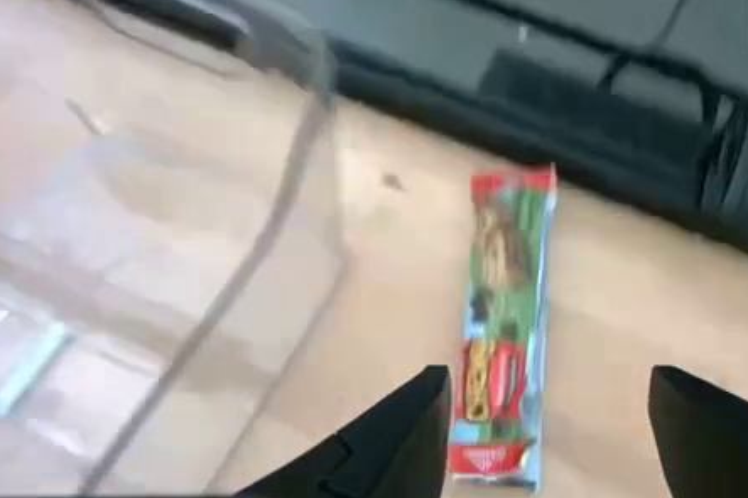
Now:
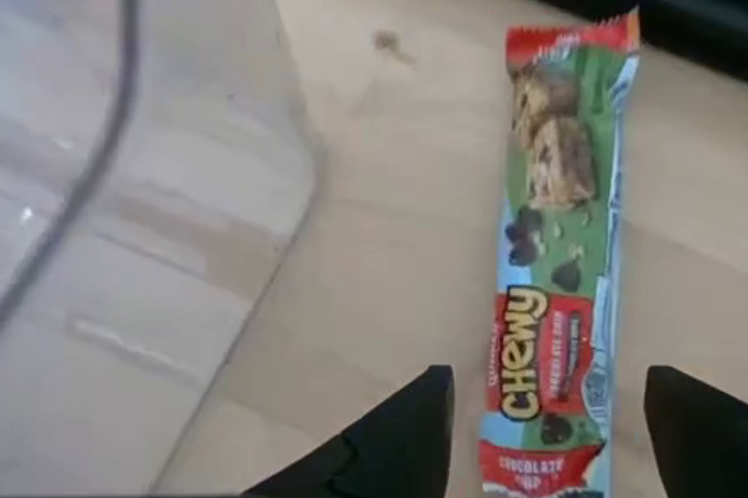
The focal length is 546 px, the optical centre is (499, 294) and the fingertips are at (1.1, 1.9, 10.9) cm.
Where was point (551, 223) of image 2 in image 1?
[499, 296]
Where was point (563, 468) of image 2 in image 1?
[505, 455]
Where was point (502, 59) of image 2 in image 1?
[468, 193]
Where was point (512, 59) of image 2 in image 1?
[475, 194]
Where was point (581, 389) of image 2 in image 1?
[519, 403]
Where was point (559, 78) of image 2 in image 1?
[506, 206]
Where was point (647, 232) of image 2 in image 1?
[563, 305]
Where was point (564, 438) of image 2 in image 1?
[506, 433]
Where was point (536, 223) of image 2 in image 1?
[489, 297]
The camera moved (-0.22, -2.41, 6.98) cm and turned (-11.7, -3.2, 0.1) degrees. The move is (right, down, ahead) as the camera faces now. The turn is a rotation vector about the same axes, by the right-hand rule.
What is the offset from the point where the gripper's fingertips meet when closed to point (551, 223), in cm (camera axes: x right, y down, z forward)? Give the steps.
In image 1: (499, 296)
Lens distortion: small
Without the rotation = (499, 296) rotated by (11.7, 3.2, -0.1) degrees = (530, 183)
Parallax in y = 183 - 223 = -40 px
Pixels from centre = 183 - 294 = -111 px
Depth = (focal length · move down - pixels from centre · move ahead) / parallax = (546 · (-2.41) - (-111) · 6.98) / (-40) = (-1315.86 - (-774.78)) / (-40) = -541.08 / (-40) = 13.5 cm
Right of the camera = (x - centre x) · depth / focal length = (551 - 499) · 13.5 / 546 = 1.3 cm
Down from the camera = (y - centre y) · depth / focal length = (223 - 294) · 13.5 / 546 = -1.8 cm
Offset = (right, down, depth) - fingertips = (1.3, -1.8, 13.5) - (1.1, 1.9, 10.9) = (0.2, -3.7, 2.6) cm
Between the fingers? no
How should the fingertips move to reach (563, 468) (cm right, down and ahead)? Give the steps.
In image 1: (505, 455)
Lens distortion: small
Without the rotation = (505, 455) rotated by (11.7, 3.2, -0.1) degrees = (535, 339)
Parallax in y = 339 - 468 = -129 px
Pixels from centre = 339 - 294 = 45 px
Depth = (focal length · move down - pixels from centre · move ahead) / parallax = (546 · (-2.41) - 45 · 6.98) / (-129) = (-1315.86 - 314.1) / (-129) = -1629.96 / (-129) = 12.6 cm
Right of the camera = (x - centre x) · depth / focal length = (563 - 499) · 12.6 / 546 = 1.5 cm
Down from the camera = (y - centre y) · depth / focal length = (468 - 294) · 12.6 / 546 = 4.0 cm
Offset = (right, down, depth) - fingertips = (1.5, 4.0, 12.6) - (1.1, 1.9, 10.9) = (0.4, 2.1, 1.7) cm
Between the fingers? no
